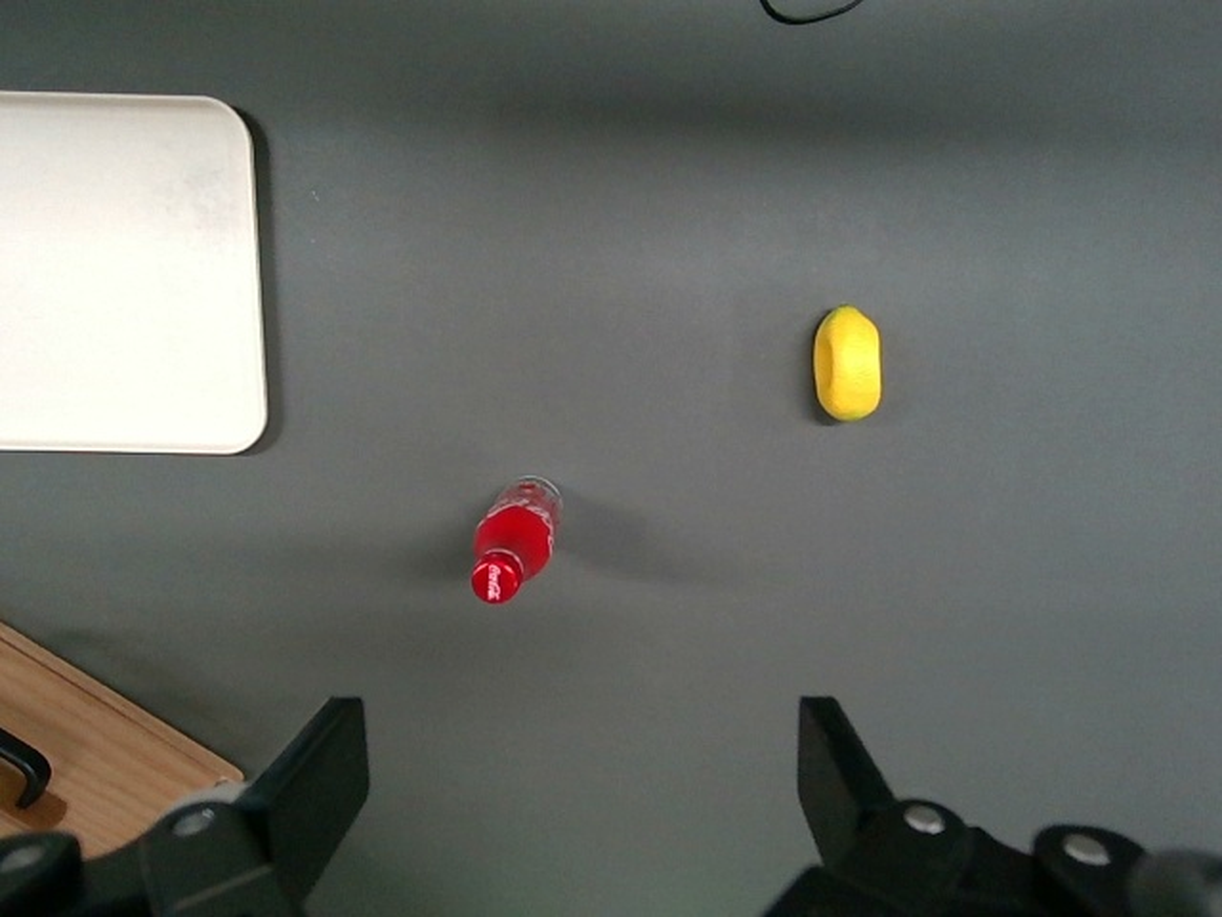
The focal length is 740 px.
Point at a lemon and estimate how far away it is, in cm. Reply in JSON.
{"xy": [844, 362], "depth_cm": 54.4}
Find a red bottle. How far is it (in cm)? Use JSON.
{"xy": [514, 543], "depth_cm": 45.4}
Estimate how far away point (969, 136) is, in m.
0.566
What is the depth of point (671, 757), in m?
0.645
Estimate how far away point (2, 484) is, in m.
0.599
